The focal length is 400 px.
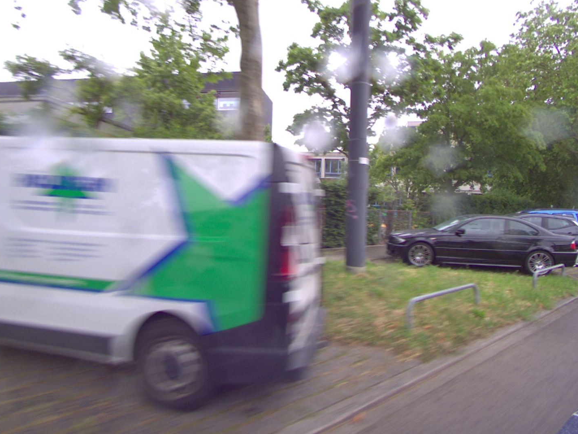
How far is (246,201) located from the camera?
275 centimetres

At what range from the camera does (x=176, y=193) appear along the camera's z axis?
111 inches

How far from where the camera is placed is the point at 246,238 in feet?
8.93

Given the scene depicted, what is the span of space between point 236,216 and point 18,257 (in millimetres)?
1814

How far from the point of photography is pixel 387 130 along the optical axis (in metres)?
20.2

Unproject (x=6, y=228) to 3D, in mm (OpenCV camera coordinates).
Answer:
(-2249, 92, 3069)

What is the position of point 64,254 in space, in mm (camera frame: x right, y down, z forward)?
(-1710, 273, 2963)

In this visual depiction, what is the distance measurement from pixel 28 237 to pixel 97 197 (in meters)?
0.67

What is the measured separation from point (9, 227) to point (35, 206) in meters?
0.27

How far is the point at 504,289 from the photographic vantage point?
7.37 meters

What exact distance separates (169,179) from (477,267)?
967 centimetres

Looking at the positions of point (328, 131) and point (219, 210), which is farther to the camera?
point (328, 131)

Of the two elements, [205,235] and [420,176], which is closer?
[205,235]

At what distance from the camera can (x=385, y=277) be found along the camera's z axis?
745 centimetres

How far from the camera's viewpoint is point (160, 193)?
2844 millimetres

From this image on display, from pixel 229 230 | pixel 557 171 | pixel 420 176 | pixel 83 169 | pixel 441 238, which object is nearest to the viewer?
pixel 229 230

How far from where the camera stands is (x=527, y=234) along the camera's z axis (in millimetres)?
10143

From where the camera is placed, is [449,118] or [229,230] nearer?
[229,230]

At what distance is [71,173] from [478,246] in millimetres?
9512

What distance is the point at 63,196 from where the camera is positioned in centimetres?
299

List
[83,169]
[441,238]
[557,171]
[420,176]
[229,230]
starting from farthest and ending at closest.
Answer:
[557,171] > [420,176] > [441,238] > [83,169] > [229,230]

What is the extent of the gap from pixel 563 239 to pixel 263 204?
9.91m

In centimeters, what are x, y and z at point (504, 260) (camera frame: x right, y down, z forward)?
(520, 101, 1014)
